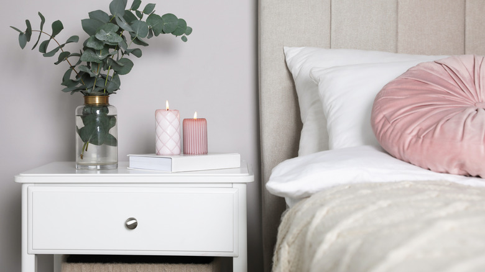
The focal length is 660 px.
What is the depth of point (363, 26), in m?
1.563
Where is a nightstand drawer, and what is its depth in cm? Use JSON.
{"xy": [142, 204], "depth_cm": 126.6}
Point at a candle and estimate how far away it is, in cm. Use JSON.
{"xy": [167, 131], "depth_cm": 135.2}
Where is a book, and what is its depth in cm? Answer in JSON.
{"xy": [184, 161], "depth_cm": 128.5}
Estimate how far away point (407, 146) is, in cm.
108.5
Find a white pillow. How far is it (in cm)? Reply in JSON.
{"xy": [310, 89], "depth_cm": 147.1}
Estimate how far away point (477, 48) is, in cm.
157.4
